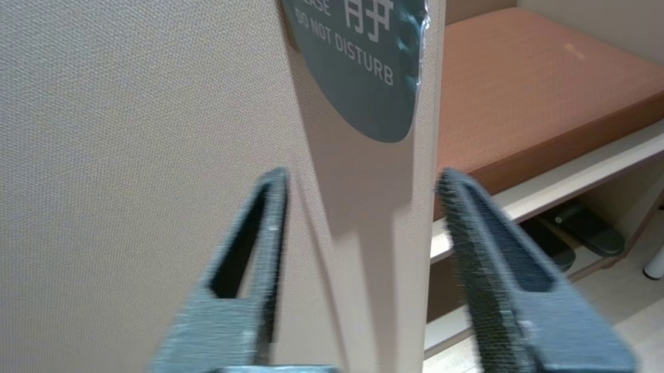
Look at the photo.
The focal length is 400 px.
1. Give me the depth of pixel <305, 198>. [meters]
~0.282 m
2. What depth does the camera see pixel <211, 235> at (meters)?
~0.263 m
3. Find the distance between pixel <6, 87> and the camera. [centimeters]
~16.7 cm
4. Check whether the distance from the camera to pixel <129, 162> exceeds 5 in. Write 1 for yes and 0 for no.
1
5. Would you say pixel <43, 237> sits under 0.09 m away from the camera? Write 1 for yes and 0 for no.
0
